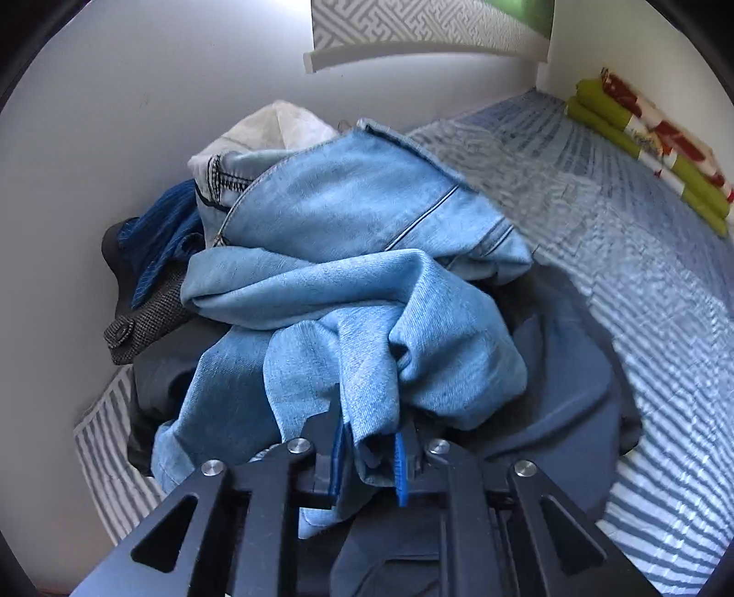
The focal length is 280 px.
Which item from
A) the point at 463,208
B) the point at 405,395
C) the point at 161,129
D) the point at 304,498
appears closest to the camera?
the point at 304,498

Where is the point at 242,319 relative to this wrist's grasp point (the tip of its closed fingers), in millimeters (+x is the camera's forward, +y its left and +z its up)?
(4, 65, 37)

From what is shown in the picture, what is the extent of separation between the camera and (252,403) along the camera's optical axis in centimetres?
12.0

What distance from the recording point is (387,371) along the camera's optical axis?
9.3cm

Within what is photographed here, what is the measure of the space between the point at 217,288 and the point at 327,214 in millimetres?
71

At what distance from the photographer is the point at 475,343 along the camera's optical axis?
0.311ft

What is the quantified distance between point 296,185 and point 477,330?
11.0 centimetres

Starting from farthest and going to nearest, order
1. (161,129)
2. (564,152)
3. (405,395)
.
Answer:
1. (564,152)
2. (161,129)
3. (405,395)

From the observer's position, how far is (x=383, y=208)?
0.414 feet

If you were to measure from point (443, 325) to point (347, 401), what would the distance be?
4.1 cm

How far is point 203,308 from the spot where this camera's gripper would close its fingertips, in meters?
0.105

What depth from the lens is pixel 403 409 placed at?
9.6 centimetres

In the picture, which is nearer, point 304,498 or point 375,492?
point 304,498

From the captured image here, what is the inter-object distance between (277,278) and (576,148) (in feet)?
2.880

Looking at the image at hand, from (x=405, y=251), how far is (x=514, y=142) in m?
0.631

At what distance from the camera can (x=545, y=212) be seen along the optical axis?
1.135ft

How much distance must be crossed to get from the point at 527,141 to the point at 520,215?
0.365m

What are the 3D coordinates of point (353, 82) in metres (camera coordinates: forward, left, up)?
(0.315, 0.024, 0.360)

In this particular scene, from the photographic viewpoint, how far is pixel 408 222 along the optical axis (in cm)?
12.4

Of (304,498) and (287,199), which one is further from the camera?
(287,199)

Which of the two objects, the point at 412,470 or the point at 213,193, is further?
the point at 213,193

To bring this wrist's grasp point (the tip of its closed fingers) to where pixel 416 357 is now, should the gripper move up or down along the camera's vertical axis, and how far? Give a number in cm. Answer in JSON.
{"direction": "up", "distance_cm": 2.4}

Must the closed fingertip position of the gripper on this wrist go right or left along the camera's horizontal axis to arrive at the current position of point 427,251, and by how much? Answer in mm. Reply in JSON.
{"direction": "right", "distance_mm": 25}

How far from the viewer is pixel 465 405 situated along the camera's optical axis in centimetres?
9.5

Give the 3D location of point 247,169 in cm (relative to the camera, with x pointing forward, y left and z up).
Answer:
(13.0, 6.7, 8.3)

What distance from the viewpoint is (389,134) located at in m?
0.140

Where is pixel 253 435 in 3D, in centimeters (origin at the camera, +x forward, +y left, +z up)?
(12.0, 5.5, -5.6)
